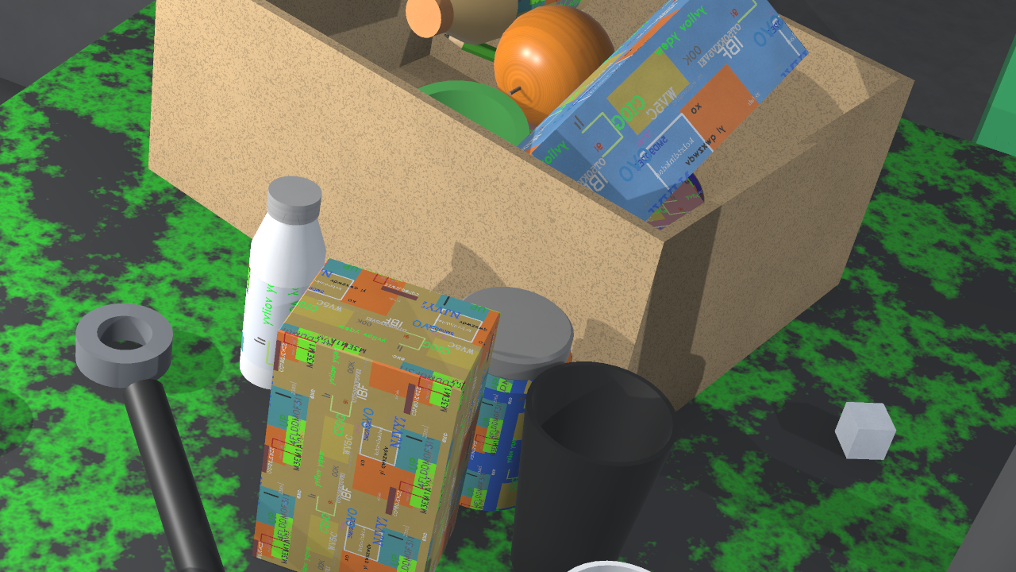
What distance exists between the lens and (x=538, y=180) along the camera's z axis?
0.88 meters

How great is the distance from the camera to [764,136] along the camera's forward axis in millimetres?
1128

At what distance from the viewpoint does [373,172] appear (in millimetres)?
963

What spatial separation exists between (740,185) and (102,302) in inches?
15.75

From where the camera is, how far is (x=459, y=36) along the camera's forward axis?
105.5cm

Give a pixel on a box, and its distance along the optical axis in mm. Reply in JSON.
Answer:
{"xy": [370, 424], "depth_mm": 764}

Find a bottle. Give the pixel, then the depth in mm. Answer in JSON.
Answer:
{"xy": [279, 270], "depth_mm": 895}

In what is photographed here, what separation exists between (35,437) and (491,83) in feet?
1.73

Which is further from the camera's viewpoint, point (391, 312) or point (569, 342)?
point (569, 342)

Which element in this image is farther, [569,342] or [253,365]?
[253,365]

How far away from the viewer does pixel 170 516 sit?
2.544ft

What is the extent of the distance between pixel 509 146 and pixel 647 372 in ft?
0.51

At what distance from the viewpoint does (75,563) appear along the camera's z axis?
81.5 cm

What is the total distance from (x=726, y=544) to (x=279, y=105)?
0.39 m

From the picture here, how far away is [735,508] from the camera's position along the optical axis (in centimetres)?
93.6

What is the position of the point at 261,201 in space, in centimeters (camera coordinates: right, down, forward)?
(-16.3, -5.6, 104.3)

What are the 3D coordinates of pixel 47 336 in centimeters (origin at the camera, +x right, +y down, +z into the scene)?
(-27.7, 3.0, 95.0)

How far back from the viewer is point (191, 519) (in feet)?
2.54
